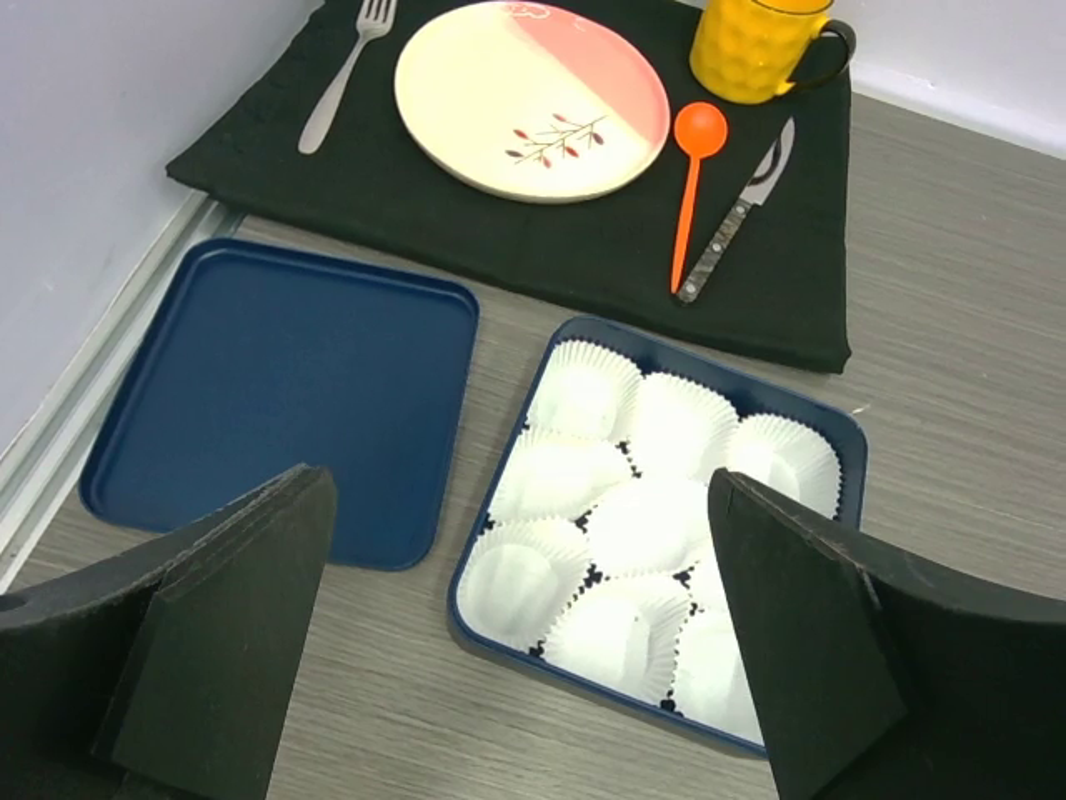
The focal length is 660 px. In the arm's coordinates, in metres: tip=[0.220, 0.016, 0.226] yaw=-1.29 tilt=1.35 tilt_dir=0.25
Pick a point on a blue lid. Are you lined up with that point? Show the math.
Blue lid: at (278, 359)
Going straight down, the gripper lands at: (468, 621)
Gap right in the image ≈ -0.118 m
Gap up in the image ≈ 0.149 m
Image right, in the arm's axes = (cos(yaw), sin(yaw)) = (cos(-1.29), sin(-1.29)) = (0.277, -0.961)
Image up, in the arm's axes = (-sin(yaw), cos(yaw)) = (0.961, 0.277)
Move = gap right × image right + gap up × image up = -0.118 × (0.277, -0.961) + 0.149 × (0.961, 0.277) = (0.111, 0.155) m
Goal = tip + move = (0.220, 0.016) + (0.111, 0.155) = (0.331, 0.171) m
Length of the move = √(0.111² + 0.155²) = 0.191 m
Lined up (within 0.02 m)? 0.191 ≥ 0.02, so no
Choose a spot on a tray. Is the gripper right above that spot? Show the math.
Tray: at (753, 395)
Going straight down, the gripper lands at: (468, 621)
Gap right in the image ≈ 0.160 m
Gap up in the image ≈ 0.127 m
Image right, in the arm's axes = (cos(yaw), sin(yaw)) = (cos(-1.29), sin(-1.29)) = (0.277, -0.961)
Image up, in the arm's axes = (-sin(yaw), cos(yaw)) = (0.961, 0.277)
Move = gap right × image right + gap up × image up = 0.160 × (0.277, -0.961) + 0.127 × (0.961, 0.277) = (0.166, -0.119) m
Goal = tip + move = (0.220, 0.016) + (0.166, -0.119) = (0.386, -0.103) m
Length of the move = √(0.166² + (-0.119)²) = 0.204 m
Lined up (within 0.02 m)? 0.204 ≥ 0.02, so no
